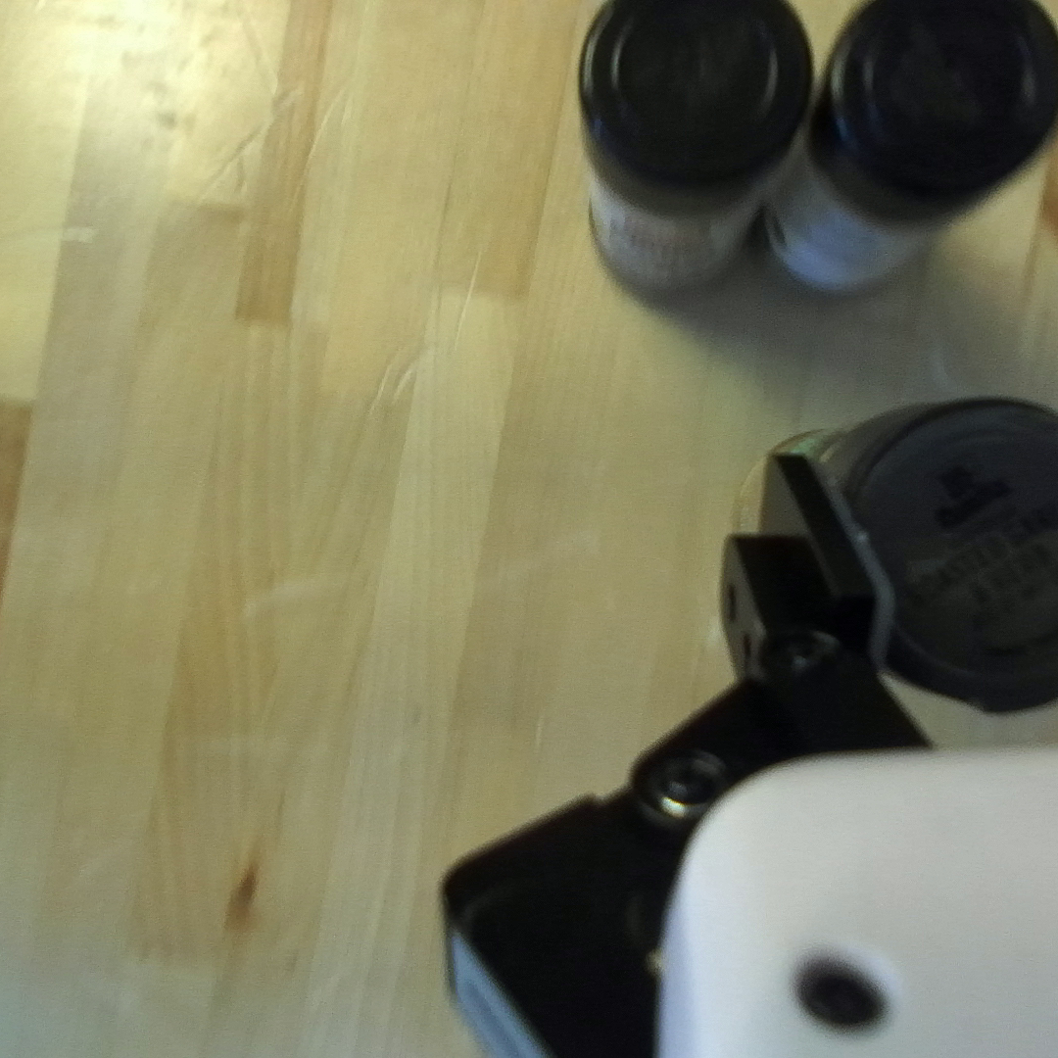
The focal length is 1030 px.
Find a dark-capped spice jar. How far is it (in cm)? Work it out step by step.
Pixel: (996, 540)
Edge pixels: (956, 400), (1056, 697)
Size in the image = sqrt((1056 - 956)^2 + (697 - 400)^2) = 313 px
Actual size ≈ 4.3 cm
Distance = focal length * actual size / size in the image = 1030 * 4.3 / 313 = 14.2 cm
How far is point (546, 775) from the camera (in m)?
0.31
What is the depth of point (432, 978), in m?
0.31
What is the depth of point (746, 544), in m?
0.16
